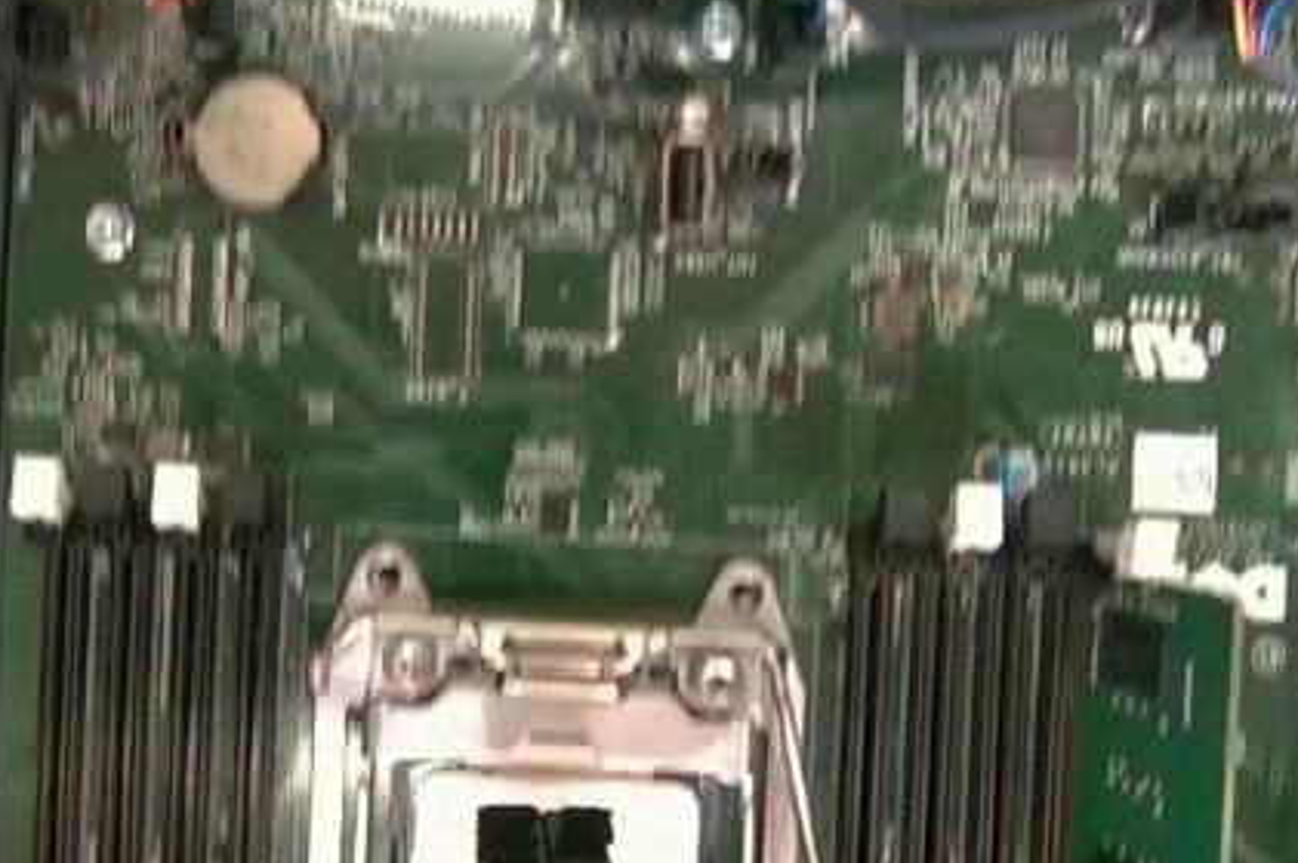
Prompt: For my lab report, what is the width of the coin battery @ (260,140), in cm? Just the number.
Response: 2.0

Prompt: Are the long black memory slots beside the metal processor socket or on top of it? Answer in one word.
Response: Beside

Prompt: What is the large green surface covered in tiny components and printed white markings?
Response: A computer motherboard

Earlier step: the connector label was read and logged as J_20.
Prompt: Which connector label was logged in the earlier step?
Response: The connector label logged was J_20.

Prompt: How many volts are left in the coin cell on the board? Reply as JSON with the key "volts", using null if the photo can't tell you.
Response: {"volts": null}

